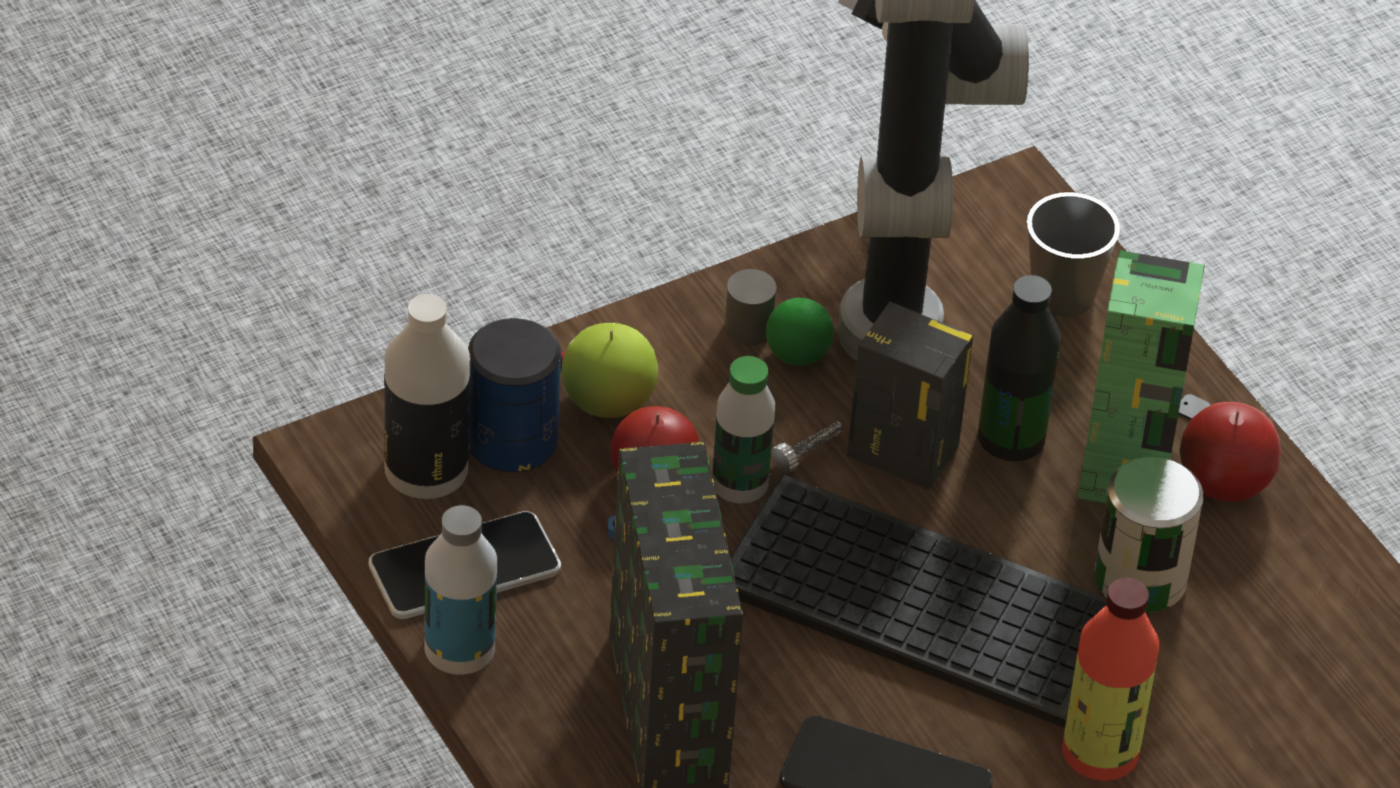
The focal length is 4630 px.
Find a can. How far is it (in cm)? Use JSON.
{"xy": [513, 394], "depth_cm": 365.7}
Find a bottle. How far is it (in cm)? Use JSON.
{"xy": [744, 433], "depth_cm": 365.8}
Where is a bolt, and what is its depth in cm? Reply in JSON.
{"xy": [791, 454], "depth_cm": 372.8}
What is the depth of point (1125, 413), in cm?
365.7
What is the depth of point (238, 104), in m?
4.881
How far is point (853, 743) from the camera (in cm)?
354.2
